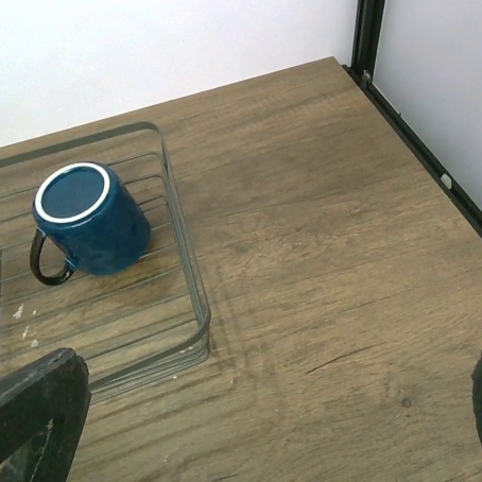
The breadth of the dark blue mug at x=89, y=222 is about 9.6cm.
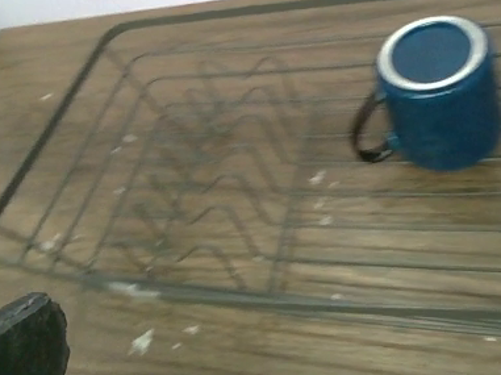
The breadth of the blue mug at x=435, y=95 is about 8.8cm.
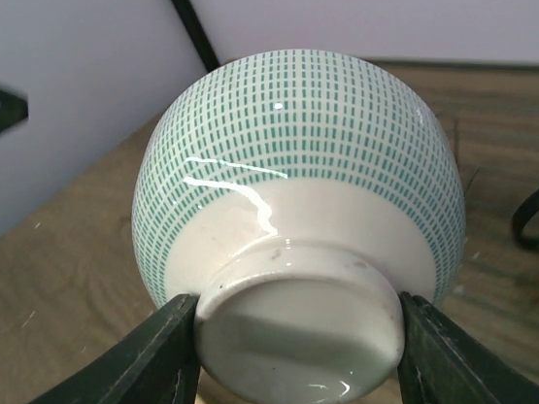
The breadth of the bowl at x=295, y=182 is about 7.8cm.
